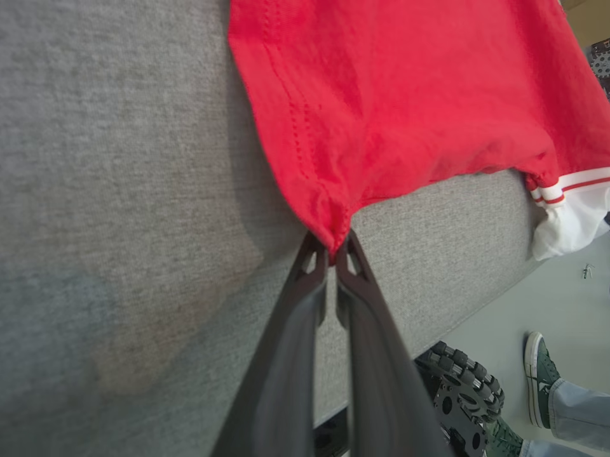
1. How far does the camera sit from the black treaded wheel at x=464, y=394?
405 mm
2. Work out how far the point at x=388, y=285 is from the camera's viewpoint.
136 mm
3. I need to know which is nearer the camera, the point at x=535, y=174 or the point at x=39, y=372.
The point at x=39, y=372
